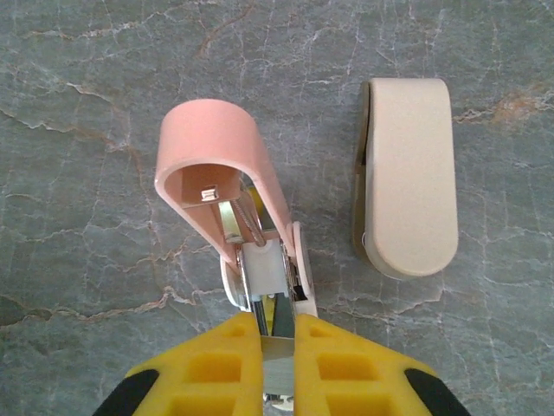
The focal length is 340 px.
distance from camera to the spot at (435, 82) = 10.1 cm
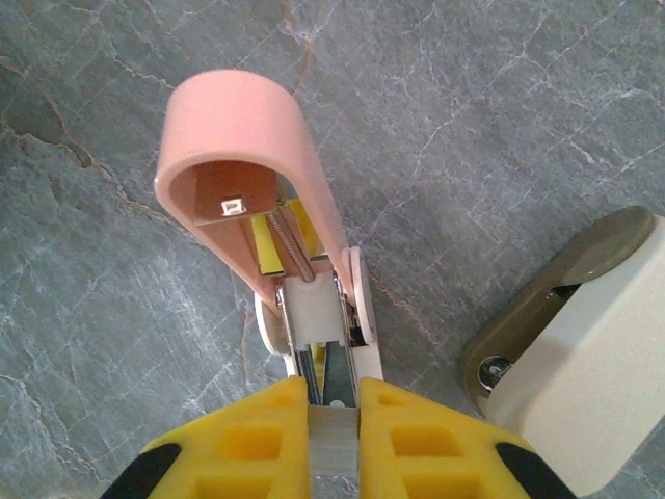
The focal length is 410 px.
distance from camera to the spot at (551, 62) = 11.3 cm
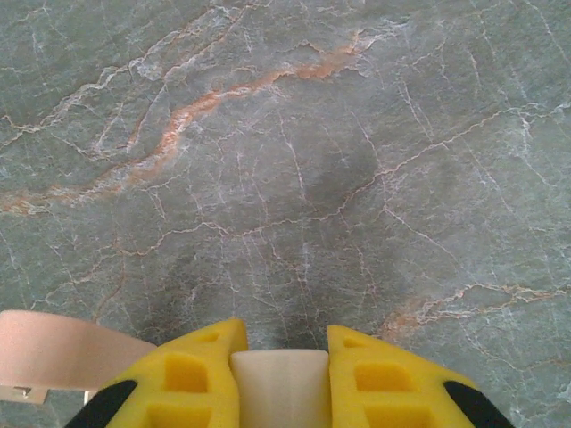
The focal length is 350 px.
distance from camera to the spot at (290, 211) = 13.2 cm
